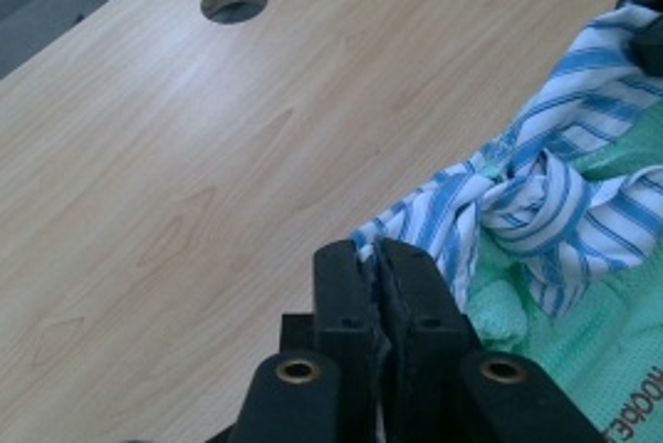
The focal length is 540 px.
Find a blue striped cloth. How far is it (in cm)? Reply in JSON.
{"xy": [575, 226], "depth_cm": 11.9}
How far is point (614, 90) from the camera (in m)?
0.131
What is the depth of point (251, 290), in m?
0.271
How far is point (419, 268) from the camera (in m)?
0.093
